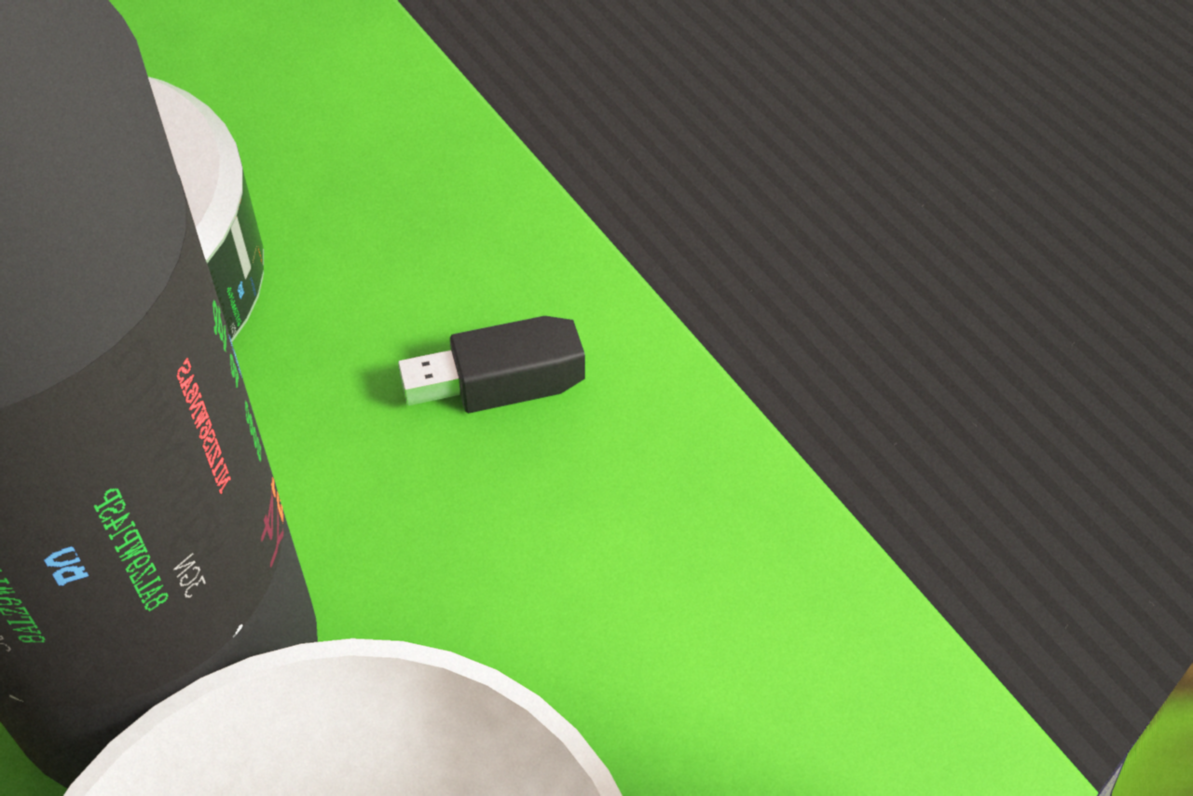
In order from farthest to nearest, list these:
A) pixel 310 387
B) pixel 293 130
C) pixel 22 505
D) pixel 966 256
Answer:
pixel 966 256, pixel 293 130, pixel 310 387, pixel 22 505

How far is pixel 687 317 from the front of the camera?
4.347 feet

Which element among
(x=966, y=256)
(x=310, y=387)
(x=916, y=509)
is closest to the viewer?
(x=310, y=387)

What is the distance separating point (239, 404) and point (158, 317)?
3.6 cm

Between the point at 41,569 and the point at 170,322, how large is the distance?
0.041m

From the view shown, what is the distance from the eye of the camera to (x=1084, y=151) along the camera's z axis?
1461 millimetres

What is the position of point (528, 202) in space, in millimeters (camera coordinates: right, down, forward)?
(-17, -48, 355)

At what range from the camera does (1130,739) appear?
107.4 centimetres

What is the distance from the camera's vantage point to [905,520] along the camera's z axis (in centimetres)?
119.1

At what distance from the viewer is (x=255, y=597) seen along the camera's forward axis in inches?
9.40

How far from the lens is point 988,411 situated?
4.133 ft

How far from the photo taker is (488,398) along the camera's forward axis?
0.312 metres

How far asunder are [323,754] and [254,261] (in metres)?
0.124

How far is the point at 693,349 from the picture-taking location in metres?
0.326

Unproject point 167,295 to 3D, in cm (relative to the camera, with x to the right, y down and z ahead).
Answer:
(-5.5, -1.3, 18.4)

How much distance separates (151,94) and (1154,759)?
138 mm

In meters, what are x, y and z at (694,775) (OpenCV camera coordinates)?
(0.018, 0.069, 0.265)

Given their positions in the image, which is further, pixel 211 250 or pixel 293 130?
pixel 293 130

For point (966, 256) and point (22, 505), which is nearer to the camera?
point (22, 505)

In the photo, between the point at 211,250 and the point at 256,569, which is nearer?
the point at 256,569

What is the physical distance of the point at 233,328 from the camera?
1.052 ft

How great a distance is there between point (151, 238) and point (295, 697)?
0.097m
